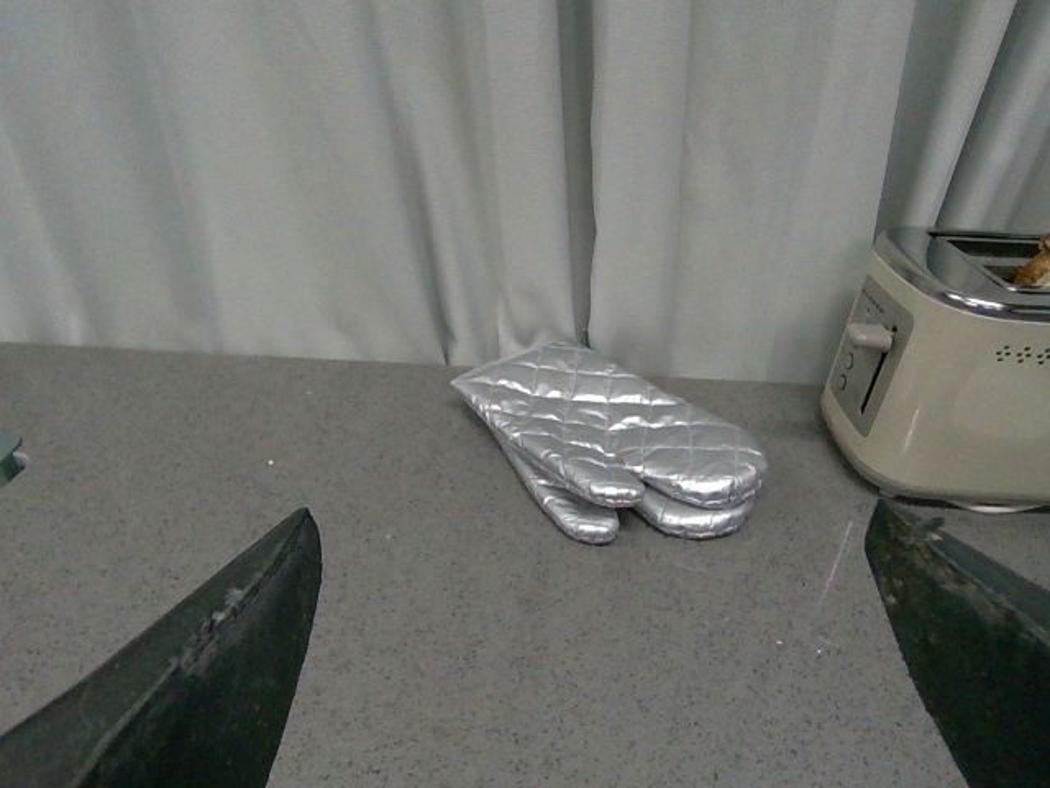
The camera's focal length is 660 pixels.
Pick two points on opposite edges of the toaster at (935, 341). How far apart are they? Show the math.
Real size ≈ 22.5 cm
Opposite edges: (935, 230), (935, 498)
Size in the image = 498 − 230 = 268 px
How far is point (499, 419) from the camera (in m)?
0.572
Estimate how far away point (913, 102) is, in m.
0.551
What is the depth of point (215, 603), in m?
0.075
